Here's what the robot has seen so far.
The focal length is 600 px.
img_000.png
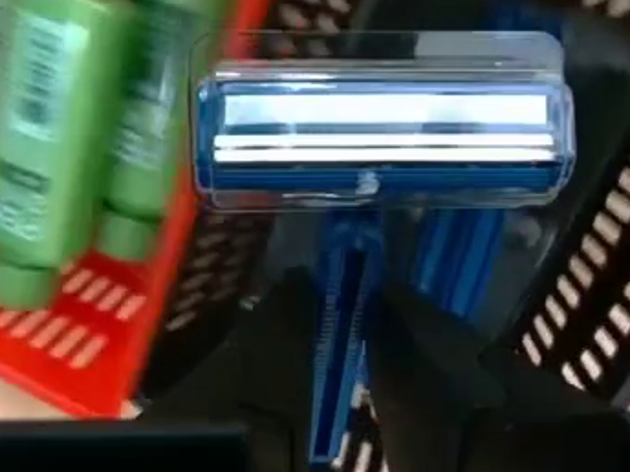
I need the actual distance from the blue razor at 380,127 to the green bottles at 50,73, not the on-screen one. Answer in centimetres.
10.7 cm

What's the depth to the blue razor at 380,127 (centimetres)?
7.9 cm

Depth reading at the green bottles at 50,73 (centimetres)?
14.9 cm

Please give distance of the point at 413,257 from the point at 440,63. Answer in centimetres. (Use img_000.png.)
9.9 cm

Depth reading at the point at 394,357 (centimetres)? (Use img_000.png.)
9.1 cm

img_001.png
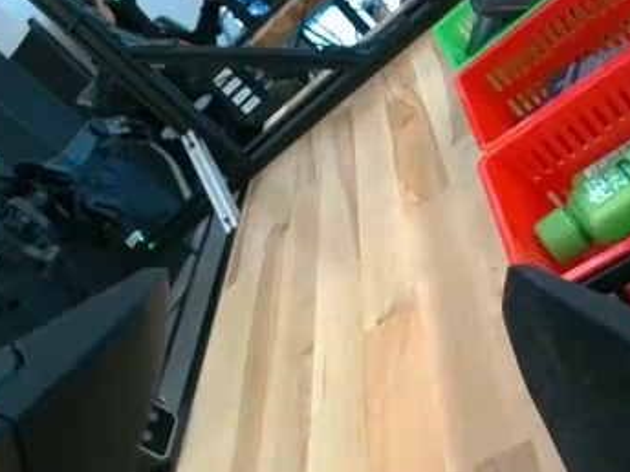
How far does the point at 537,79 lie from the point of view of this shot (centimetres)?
40.3 cm

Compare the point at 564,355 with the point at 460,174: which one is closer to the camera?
the point at 564,355

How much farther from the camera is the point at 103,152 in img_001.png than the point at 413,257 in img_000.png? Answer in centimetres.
75.5 cm

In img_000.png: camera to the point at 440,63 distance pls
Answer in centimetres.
8.4 cm

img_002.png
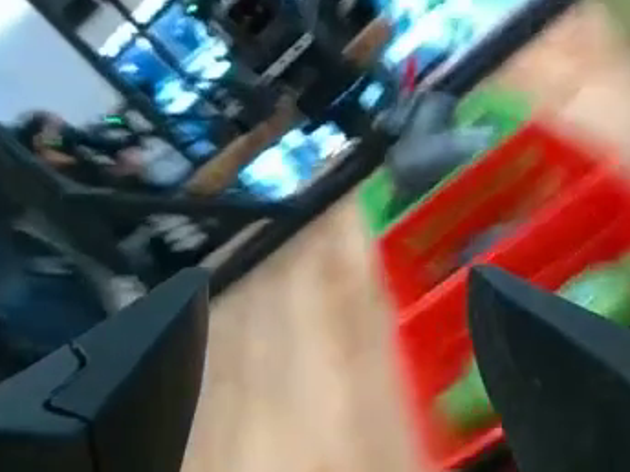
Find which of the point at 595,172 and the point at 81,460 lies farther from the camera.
the point at 595,172

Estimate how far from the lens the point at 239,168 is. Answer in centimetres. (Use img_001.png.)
81.6 cm

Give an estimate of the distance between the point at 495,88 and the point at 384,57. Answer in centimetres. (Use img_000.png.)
1.6 cm

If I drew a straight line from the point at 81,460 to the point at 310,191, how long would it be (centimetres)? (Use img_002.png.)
74.0 cm

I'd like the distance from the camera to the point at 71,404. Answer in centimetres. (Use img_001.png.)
7.3 cm

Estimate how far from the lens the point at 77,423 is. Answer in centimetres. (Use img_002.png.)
5.8 cm

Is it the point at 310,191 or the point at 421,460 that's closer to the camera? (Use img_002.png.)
the point at 421,460

